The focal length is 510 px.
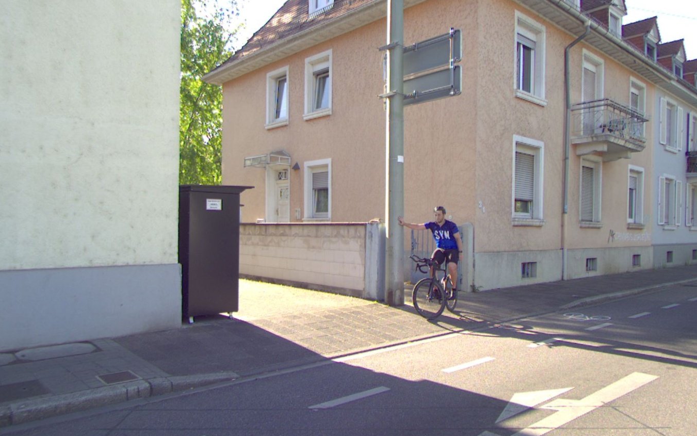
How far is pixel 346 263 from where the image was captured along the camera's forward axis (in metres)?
10.6

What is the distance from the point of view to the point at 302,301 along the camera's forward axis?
31.0 ft

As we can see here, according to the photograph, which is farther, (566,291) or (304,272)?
(566,291)

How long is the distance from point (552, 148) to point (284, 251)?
8.34 metres

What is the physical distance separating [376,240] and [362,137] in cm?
574

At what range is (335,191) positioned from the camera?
15.9 m

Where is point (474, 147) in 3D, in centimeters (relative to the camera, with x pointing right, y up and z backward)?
(296, 161, -1250)

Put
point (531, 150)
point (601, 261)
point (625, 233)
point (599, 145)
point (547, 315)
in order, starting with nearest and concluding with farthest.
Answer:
point (547, 315)
point (531, 150)
point (599, 145)
point (601, 261)
point (625, 233)

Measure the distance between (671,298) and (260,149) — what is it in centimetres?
1308

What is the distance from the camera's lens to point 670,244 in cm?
2264

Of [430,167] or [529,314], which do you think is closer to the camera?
[529,314]

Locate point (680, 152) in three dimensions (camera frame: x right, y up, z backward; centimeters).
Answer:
(1440, 271, -2372)

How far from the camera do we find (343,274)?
10.6m

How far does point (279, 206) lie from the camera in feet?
60.7

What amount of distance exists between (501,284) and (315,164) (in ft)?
22.7

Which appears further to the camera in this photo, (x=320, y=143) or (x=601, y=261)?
(x=601, y=261)

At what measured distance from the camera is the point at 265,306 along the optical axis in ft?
28.8

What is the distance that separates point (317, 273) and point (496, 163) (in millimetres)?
5268

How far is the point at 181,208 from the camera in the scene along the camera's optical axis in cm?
745

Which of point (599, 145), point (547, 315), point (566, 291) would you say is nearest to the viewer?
point (547, 315)

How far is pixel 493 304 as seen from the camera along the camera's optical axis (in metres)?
10.4

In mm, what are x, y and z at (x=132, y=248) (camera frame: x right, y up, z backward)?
(-2872, -391, -6588)

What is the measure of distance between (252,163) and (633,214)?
1404cm
